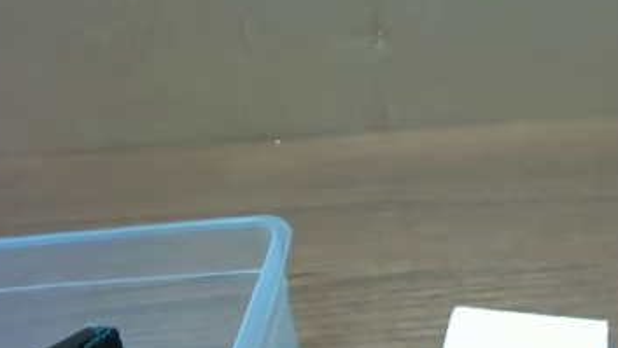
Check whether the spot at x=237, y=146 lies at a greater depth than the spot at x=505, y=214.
yes
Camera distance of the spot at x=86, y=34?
~26.9 in
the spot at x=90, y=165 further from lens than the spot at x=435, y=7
yes
